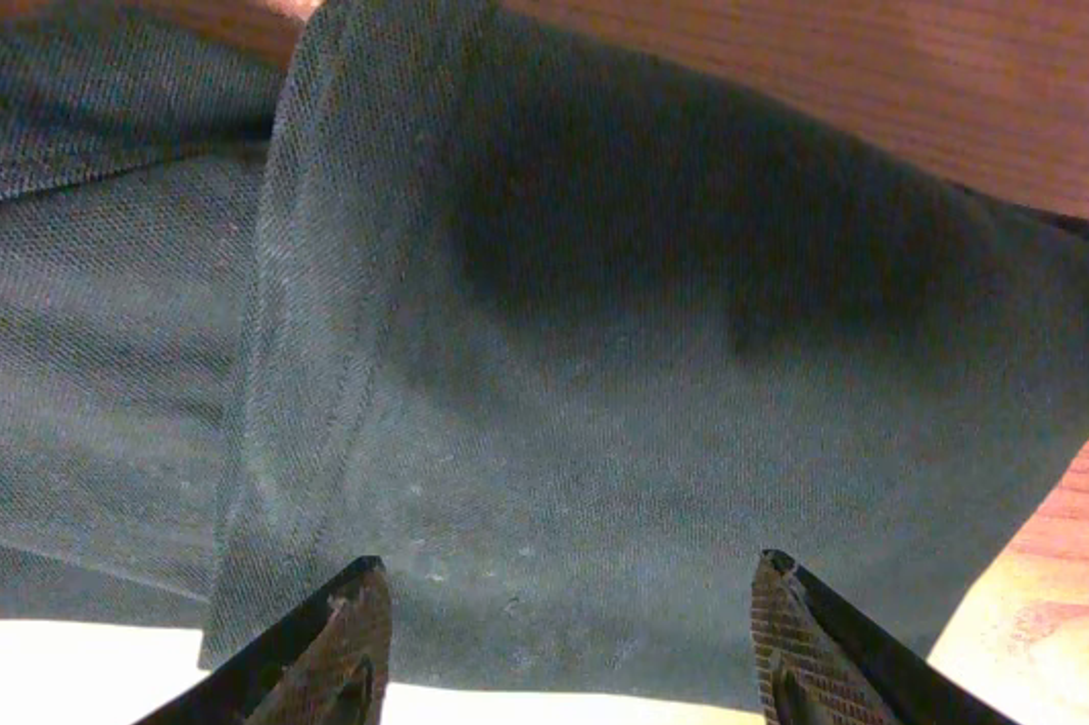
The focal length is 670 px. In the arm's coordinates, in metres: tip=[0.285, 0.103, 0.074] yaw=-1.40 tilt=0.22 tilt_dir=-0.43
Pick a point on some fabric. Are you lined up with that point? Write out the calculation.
Fabric: pixel (546, 333)
Going straight down, the gripper lands at: (530, 432)
Gap right in the image ≈ 0.002 m
Gap up in the image ≈ 0.026 m
Image right, in the arm's axes = (cos(yaw), sin(yaw)) = (cos(-1.40), sin(-1.40)) = (0.170, -0.985)
Image up, in the arm's axes = (-sin(yaw), cos(yaw)) = (0.985, 0.170)
Move = gap right × image right + gap up × image up = 0.002 × (0.170, -0.985) + 0.026 × (0.985, 0.170) = (0.026, 0.002) m
Target = tip + move = (0.285, 0.103) + (0.026, 0.002) = (0.311, 0.105) m
Length of the move = √(0.026² + 0.002²) = 0.026 m
Lined up (within 0.02 m)? 0.026 ≥ 0.02, so no
